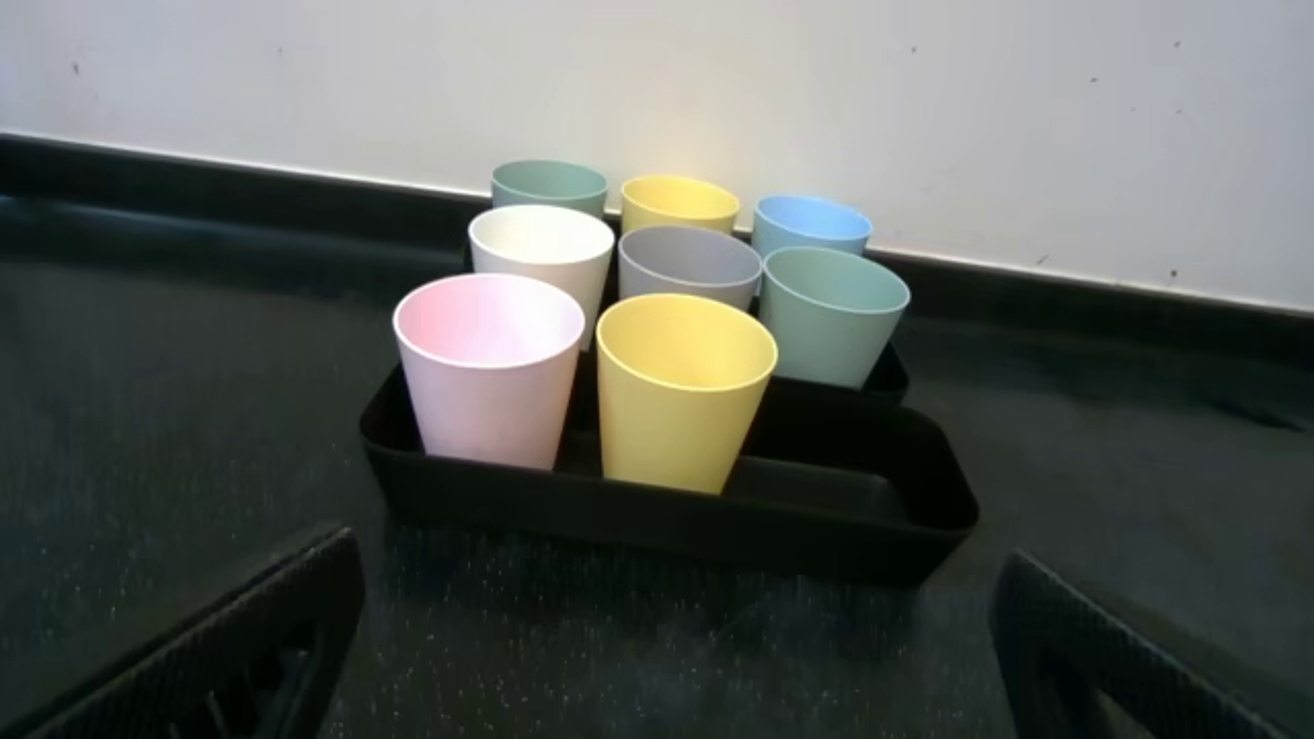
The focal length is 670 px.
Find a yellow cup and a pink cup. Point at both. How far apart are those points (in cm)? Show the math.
Yellow cup: pixel (686, 358), depth ≈ 31.7 cm
Pink cup: pixel (489, 327), depth ≈ 31.0 cm
Offset across the image ≈ 9.3 cm
Depth offset = 31.7 − 31.0 = 0.7 cm
Distance = √(offset across the image² + depth offset²) = √(9.3² + 0.7²) = 9.3 cm
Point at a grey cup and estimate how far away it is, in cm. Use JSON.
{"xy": [686, 259], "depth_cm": 38.8}
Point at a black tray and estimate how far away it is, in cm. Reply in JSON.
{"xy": [865, 483], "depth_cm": 35.2}
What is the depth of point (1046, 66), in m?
0.433
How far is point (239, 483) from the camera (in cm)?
30.3
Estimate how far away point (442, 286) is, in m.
0.295
